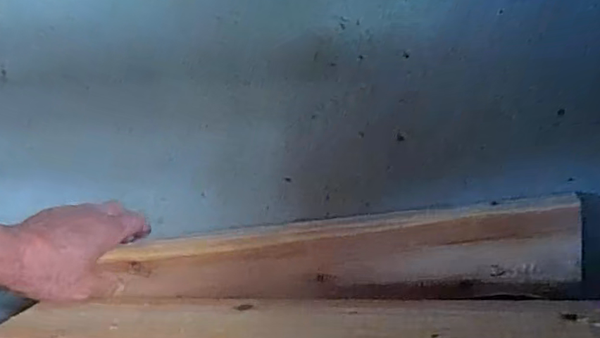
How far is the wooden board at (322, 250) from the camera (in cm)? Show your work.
Opposite edges: (109, 253), (599, 250)
Real span ≈ 43.1 cm
Span in pixels = √((599 − 109)² + (253 − 250)²) = 490 px
Focal length ≈ 540 px
Depth = focal length × real span ÷ span in pixels = 540 × 43.1 ÷ 490 = 47.5 cm
